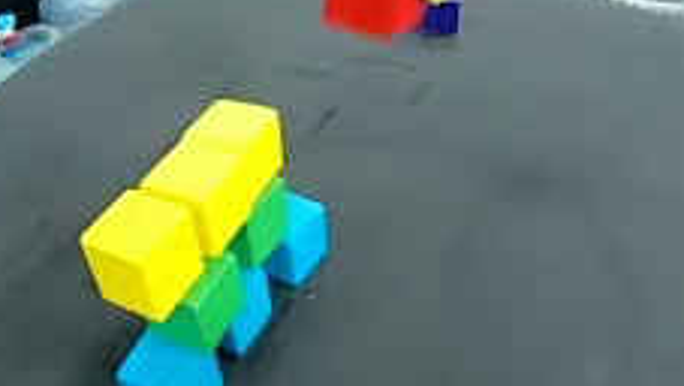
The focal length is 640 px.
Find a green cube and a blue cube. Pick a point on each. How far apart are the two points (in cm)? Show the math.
Green cube: at (200, 318), depth ≈ 22.3 cm
Blue cube: at (173, 384), depth ≈ 22.6 cm
Difference in the image plane ≈ 3.0 cm
Depth difference = 22.6 − 22.3 = 0.3 cm
Total distance = √(difference in the image plane² + depth difference²) = √(3.0² + 0.3²) = 3.0 cm
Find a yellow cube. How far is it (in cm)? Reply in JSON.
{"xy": [140, 248], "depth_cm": 19.6}
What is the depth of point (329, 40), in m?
0.50
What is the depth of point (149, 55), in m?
0.48
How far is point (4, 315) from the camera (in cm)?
27.7
